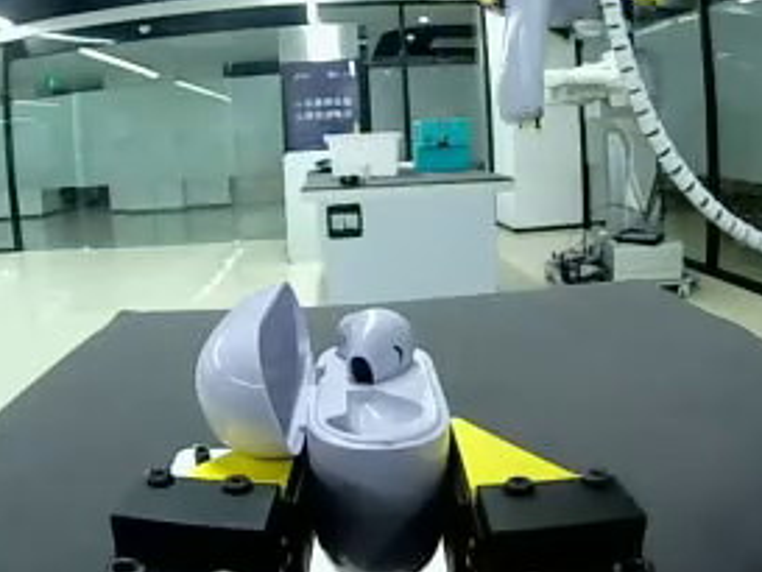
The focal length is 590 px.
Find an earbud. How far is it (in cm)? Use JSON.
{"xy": [372, 336], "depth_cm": 11.1}
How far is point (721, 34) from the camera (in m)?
3.108
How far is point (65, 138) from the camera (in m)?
4.608
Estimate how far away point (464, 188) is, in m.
2.704
